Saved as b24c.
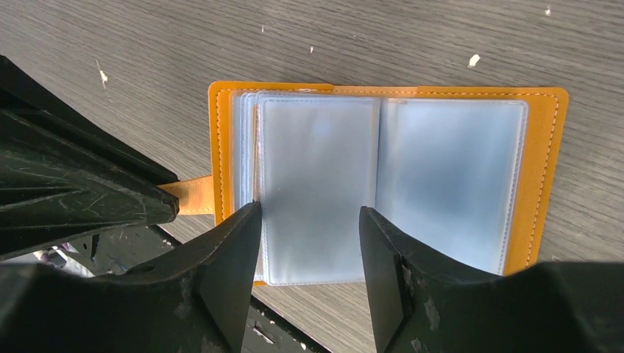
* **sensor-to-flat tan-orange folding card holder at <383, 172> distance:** 5.9 inches
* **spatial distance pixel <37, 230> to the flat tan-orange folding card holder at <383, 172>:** 5.7 inches
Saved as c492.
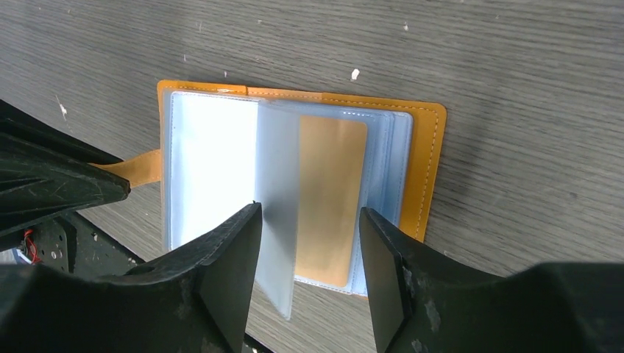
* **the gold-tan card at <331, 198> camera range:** 6.1 inches
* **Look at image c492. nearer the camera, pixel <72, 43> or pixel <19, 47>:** pixel <72, 43>
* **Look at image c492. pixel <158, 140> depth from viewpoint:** 9.0 inches
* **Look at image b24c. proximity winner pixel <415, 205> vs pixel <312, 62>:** pixel <415, 205>
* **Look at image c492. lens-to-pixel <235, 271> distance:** 4.1 inches
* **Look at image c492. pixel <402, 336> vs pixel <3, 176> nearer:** pixel <402, 336>
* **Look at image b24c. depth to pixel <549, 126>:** 5.0 inches
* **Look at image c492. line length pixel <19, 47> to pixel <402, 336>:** 15.8 inches
